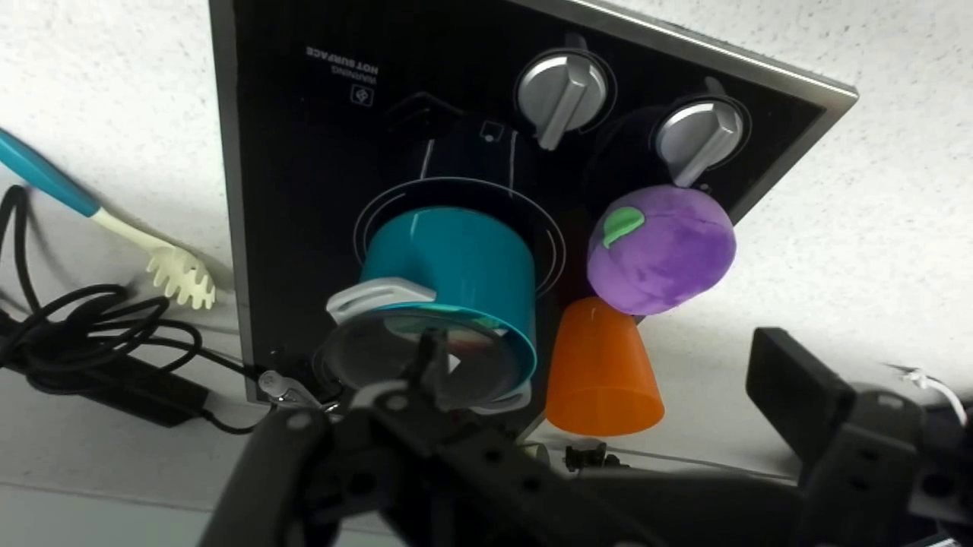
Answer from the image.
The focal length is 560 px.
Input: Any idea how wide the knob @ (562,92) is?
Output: Approx. 4.4 centimetres.
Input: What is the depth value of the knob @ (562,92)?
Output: Approx. 26.0 centimetres.
